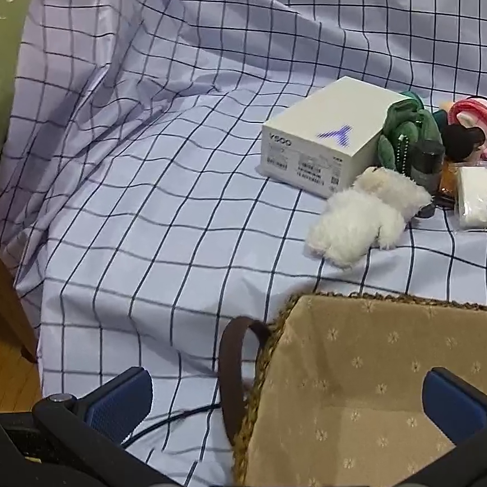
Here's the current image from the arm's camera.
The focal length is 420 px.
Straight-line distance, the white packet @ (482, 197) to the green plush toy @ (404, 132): 9.8 cm.
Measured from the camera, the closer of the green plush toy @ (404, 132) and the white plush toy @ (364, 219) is the white plush toy.
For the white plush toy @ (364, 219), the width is 6.7 cm.
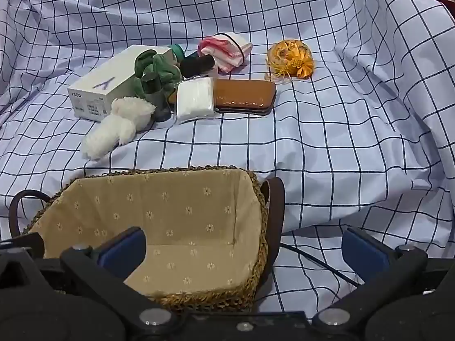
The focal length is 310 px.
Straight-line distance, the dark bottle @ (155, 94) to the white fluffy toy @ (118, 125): 6.6 cm.
